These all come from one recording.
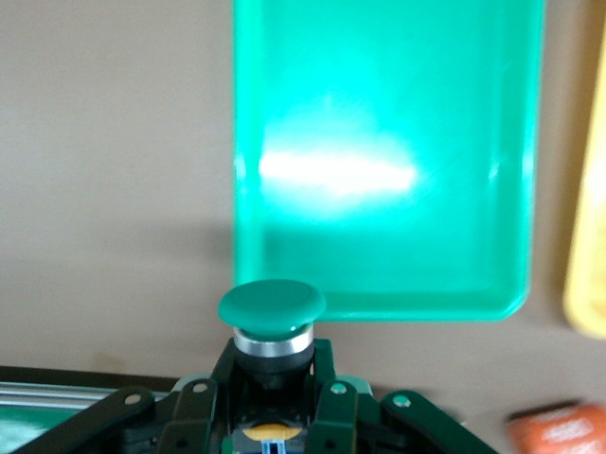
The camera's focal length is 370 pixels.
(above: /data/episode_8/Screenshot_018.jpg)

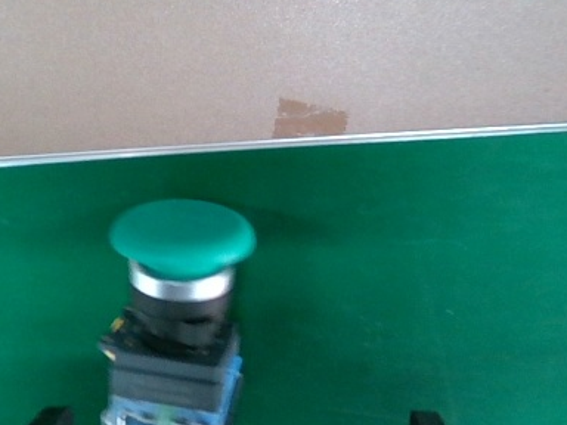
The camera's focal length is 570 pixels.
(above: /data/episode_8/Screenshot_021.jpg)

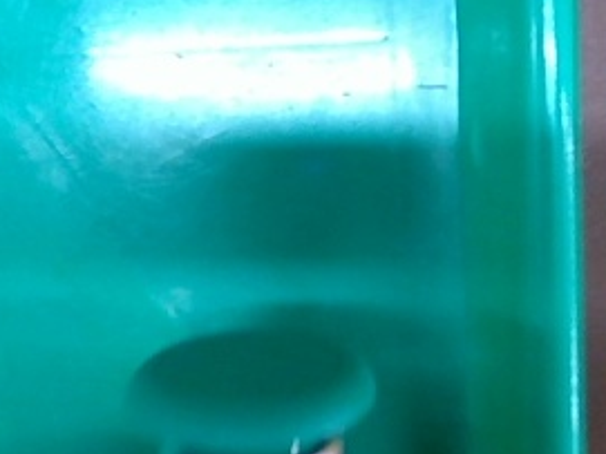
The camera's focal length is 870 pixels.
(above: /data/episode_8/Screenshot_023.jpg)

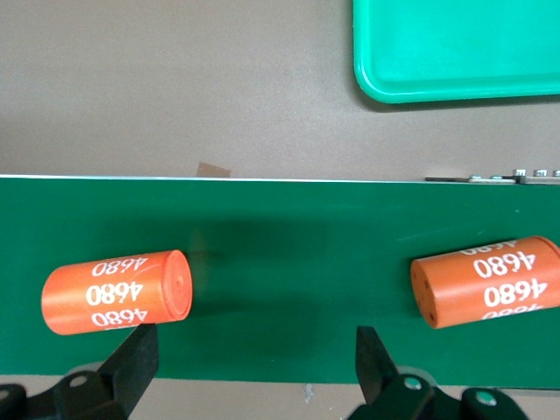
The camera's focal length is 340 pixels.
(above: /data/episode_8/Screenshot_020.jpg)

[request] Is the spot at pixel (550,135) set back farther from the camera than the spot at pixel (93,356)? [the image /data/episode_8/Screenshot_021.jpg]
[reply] No
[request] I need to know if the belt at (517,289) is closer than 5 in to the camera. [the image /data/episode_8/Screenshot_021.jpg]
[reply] No
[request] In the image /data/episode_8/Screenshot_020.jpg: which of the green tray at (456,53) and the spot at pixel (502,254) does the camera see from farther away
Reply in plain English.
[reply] Seen from the camera, of the green tray at (456,53) and the spot at pixel (502,254) the further one is the green tray at (456,53).
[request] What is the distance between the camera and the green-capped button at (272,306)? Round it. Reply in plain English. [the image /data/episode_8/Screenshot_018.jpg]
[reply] The green-capped button at (272,306) has a depth from the camera of 5 in.
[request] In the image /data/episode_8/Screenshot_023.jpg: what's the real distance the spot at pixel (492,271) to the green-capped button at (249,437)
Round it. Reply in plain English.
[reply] From the spot at pixel (492,271) to the green-capped button at (249,437) it is 3 in.
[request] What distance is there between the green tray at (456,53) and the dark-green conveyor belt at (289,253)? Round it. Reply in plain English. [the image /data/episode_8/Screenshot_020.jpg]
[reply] The distance separating the green tray at (456,53) and the dark-green conveyor belt at (289,253) is roughly 9 in.
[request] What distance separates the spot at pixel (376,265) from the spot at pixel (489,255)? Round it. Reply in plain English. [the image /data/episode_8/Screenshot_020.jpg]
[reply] The straight-line distance between the spot at pixel (376,265) and the spot at pixel (489,255) is 3 in.
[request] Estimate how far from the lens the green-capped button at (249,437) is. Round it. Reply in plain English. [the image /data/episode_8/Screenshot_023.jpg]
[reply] The range from the camera to the green-capped button at (249,437) is 5 in.
